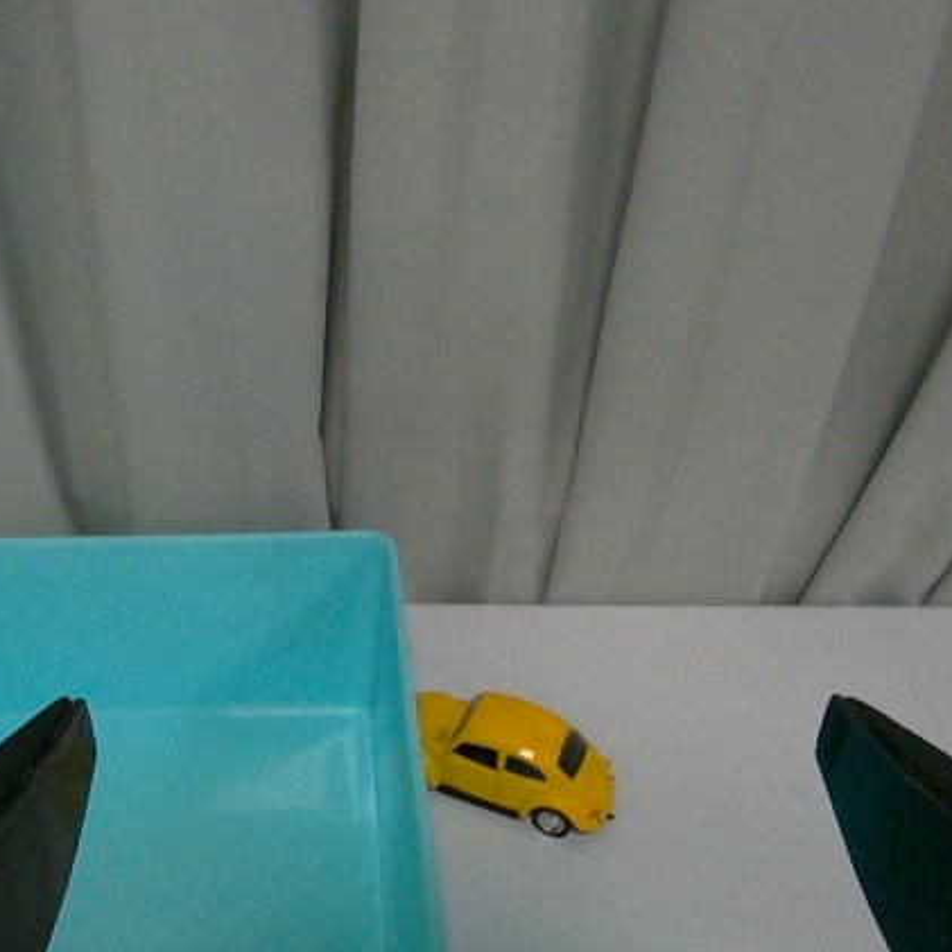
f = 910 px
Which side of the image centre is crowded by the turquoise plastic bin @ (254, 898), right or left?
a: right b: left
Answer: b: left
After a pan to centre the turquoise plastic bin @ (254, 898) that goes twice as far as needed, on which side of centre does the turquoise plastic bin @ (254, 898) end up, right or left?
a: right b: left
Answer: a: right
